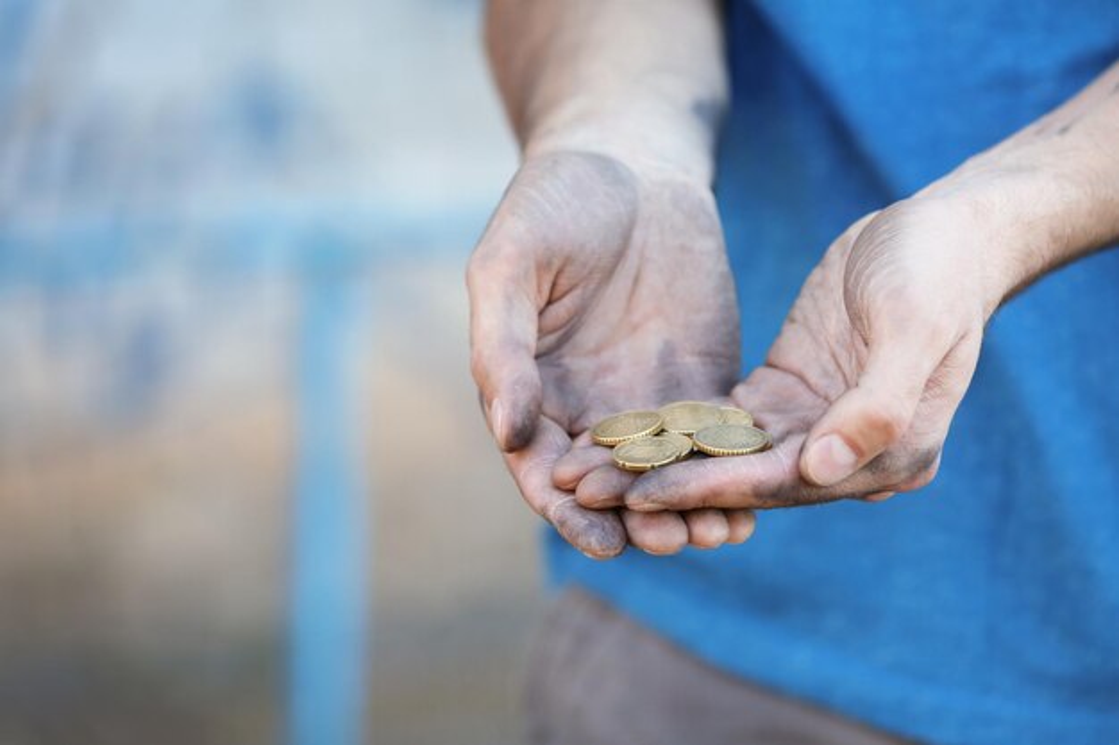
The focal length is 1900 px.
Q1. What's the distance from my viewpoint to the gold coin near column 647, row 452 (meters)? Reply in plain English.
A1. Its depth is about 0.610 m.

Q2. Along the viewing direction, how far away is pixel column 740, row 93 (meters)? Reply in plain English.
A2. 0.801 m, roughly.

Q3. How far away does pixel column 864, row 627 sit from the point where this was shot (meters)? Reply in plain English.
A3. 0.732 m.

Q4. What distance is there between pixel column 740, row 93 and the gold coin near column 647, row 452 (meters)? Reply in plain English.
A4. Around 0.244 m, point to point.

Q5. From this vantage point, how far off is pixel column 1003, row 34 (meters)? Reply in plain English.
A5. Somewhere near 0.715 m.

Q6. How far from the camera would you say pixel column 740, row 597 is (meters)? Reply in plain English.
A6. 0.759 m, roughly.

